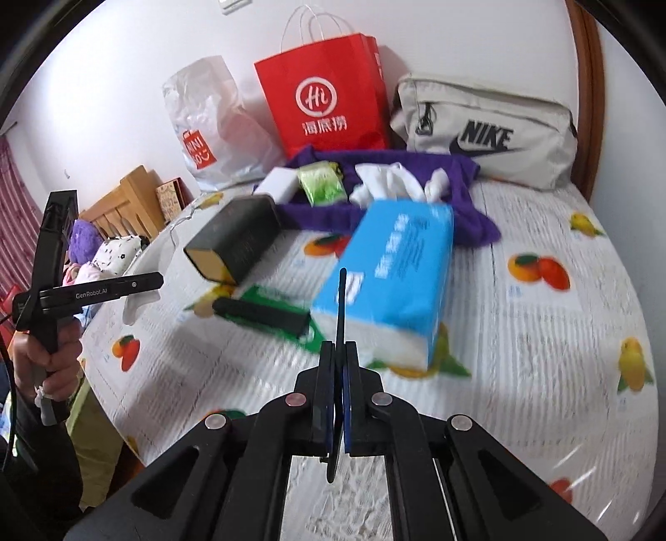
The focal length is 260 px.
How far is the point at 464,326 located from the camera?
20.5 centimetres

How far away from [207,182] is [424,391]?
0.647 metres

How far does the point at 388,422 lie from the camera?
0.224ft

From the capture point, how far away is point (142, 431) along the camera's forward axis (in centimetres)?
18.2

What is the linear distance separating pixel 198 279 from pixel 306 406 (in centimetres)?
33.2

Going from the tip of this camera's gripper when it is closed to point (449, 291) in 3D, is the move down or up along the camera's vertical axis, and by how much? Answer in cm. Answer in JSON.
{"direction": "up", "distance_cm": 2.8}

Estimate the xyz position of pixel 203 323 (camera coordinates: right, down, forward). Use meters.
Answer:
(-0.160, 0.049, 0.271)

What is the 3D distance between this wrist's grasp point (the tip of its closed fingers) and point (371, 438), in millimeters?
66

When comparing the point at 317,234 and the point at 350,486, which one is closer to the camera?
the point at 350,486

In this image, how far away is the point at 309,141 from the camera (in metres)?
0.483

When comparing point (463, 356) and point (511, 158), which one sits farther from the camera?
point (511, 158)

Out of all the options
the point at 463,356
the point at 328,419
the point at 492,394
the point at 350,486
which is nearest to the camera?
the point at 328,419

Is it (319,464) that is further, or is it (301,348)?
(301,348)

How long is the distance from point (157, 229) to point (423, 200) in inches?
41.72

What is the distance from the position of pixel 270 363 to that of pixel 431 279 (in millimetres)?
156

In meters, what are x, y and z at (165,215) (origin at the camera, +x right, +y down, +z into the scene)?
(-0.731, -0.284, 0.875)

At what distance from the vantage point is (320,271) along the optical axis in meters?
0.292

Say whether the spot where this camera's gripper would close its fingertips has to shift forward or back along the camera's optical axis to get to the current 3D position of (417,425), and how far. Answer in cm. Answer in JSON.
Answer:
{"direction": "back", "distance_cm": 6.5}

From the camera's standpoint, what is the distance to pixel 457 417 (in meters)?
0.066

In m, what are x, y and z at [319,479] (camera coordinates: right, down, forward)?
(-0.014, 0.141, 0.144)

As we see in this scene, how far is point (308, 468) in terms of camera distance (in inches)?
5.96

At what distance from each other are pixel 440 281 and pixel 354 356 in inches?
4.22

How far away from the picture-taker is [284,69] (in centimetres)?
36.4

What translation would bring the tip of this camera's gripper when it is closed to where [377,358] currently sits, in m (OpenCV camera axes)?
(0.030, 0.024, 0.069)

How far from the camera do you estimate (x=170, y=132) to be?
64.0cm

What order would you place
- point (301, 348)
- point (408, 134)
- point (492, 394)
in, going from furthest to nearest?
1. point (408, 134)
2. point (301, 348)
3. point (492, 394)

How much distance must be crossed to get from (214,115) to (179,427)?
1.763ft
